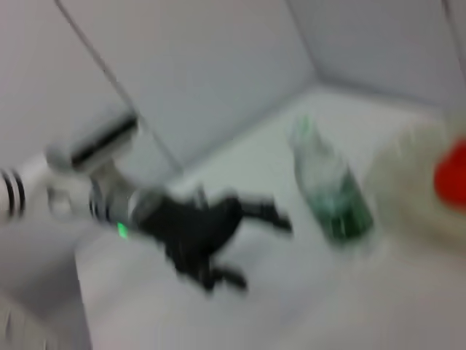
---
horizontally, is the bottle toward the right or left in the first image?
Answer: right
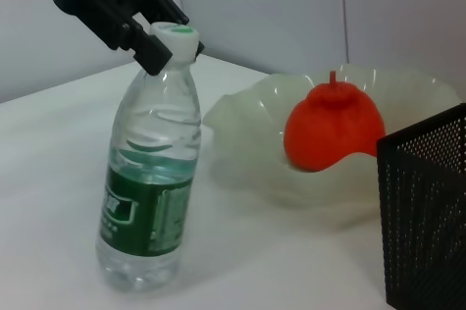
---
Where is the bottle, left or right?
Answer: left
